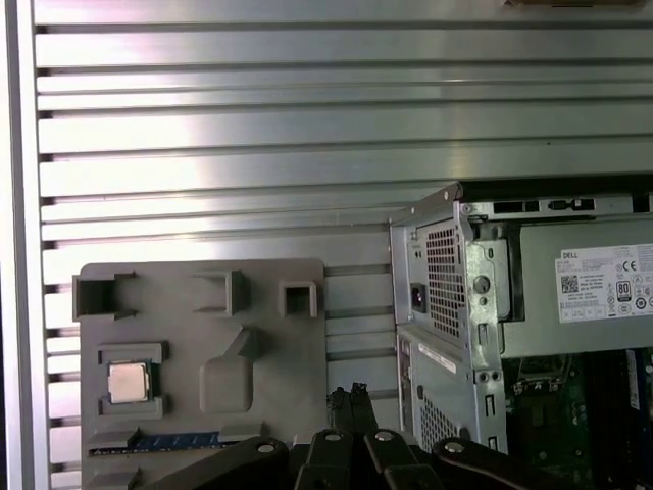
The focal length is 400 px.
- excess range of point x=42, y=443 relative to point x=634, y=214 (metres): 0.12
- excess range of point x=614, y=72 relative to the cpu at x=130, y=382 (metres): 0.07
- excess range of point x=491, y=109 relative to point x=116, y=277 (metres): 0.06
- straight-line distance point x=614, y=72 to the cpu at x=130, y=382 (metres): 0.56
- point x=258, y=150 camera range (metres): 0.38
